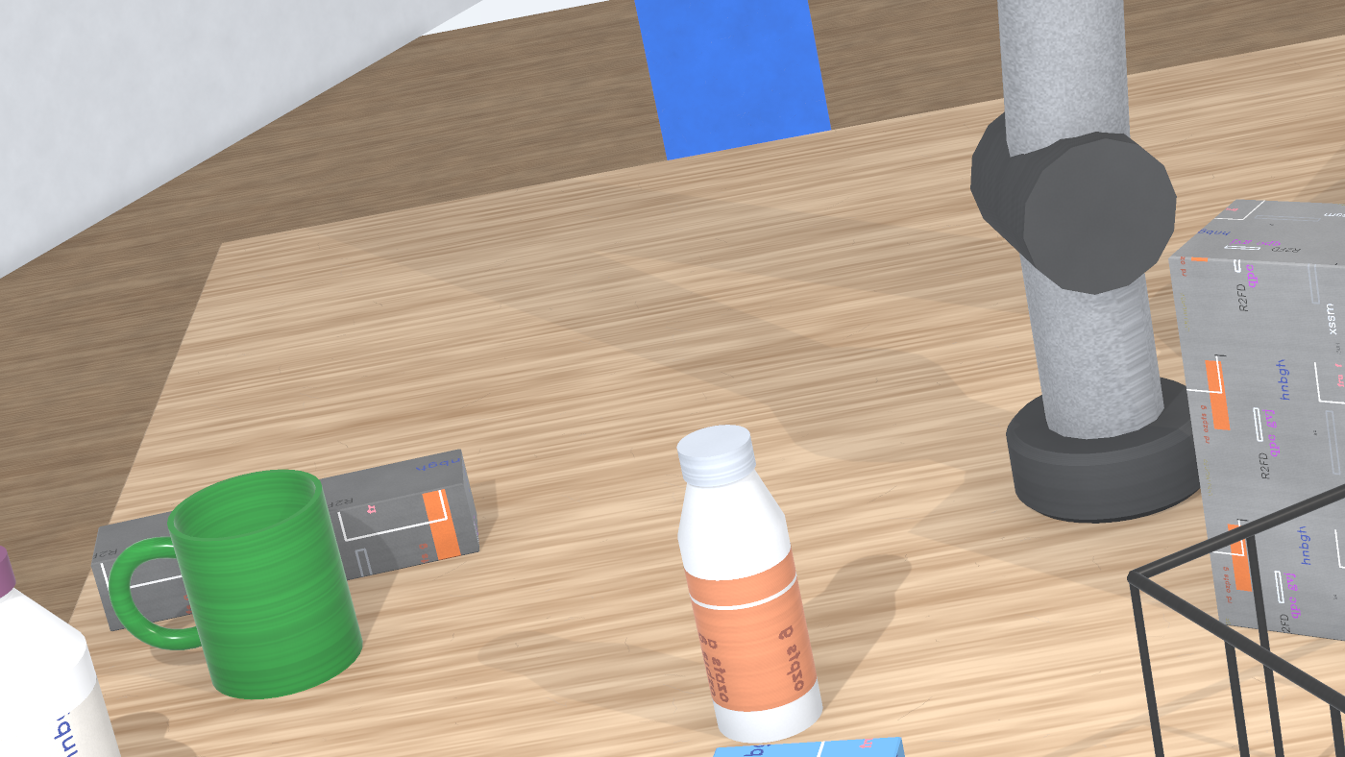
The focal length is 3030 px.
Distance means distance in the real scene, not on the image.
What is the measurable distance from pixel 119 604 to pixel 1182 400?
1.626 feet

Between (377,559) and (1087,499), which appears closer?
(1087,499)

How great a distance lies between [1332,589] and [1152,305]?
0.390 metres

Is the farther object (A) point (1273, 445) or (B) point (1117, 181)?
(B) point (1117, 181)

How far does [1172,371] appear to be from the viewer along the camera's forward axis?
150.5cm

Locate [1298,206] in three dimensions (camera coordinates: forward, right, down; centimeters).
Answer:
(121.9, 25.2, -7.0)

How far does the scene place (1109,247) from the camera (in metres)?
1.320

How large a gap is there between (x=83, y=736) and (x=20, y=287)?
367.9 centimetres

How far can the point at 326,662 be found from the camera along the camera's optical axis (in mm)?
1369

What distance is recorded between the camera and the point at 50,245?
4.925m

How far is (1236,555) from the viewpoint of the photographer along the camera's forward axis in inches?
48.78

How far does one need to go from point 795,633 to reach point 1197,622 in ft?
0.869

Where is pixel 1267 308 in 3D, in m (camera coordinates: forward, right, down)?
(1.180, 0.232, -0.027)

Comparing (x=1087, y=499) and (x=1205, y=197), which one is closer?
(x=1087, y=499)

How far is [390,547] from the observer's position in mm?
1462

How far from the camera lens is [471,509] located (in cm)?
147.0

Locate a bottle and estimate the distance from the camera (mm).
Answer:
(745,591), 1216 mm

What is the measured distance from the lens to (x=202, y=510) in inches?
54.85
